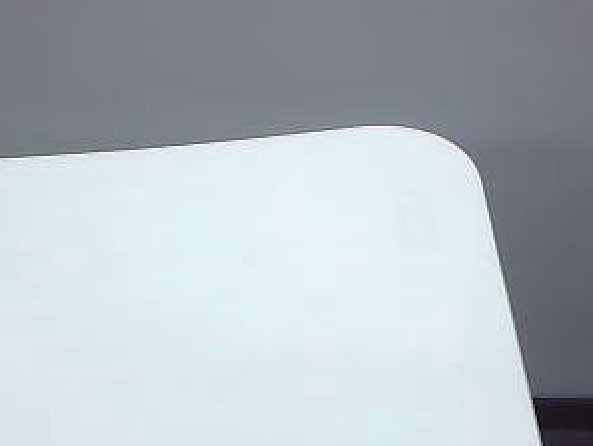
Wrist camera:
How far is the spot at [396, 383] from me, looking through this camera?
364 mm
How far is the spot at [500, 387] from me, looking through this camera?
360 mm
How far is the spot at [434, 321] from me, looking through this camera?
388 mm
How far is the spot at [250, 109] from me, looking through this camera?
857 mm
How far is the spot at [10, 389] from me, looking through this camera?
368 mm
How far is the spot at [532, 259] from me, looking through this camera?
963 mm
